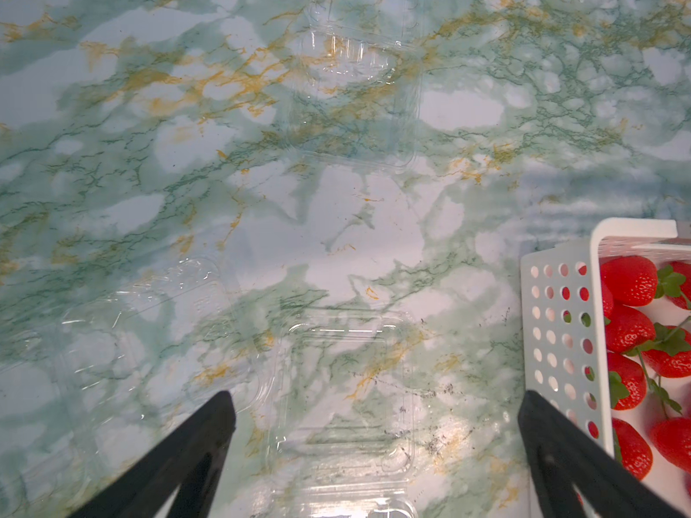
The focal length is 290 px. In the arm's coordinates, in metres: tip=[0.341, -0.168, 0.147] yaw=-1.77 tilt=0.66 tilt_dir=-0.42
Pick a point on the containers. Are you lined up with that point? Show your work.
Containers: at (341, 358)
Where the gripper would land if lowered vertically: (341, 344)
Error right in the image ≈ 0.000 m
Error up in the image ≈ -0.010 m
Image right, in the arm's axes = (cos(yaw), sin(yaw)) = (cos(-1.77), sin(-1.77)) = (-0.198, -0.980)
Image up, in the arm's axes = (-sin(yaw), cos(yaw)) = (0.980, -0.198)
Move = error right × image right + error up × image up = 0.000 × (-0.198, -0.980) + (-0.010) × (0.980, -0.198) = (-0.010, 0.002) m
New position = tip + move = (0.341, -0.168) + (-0.010, 0.002) = (0.331, -0.166) m
Length of the move = √((-0.010)² + 0.002²) = 0.010 m
Lined up (within 0.02 m)? 0.010 < 0.02, so yes
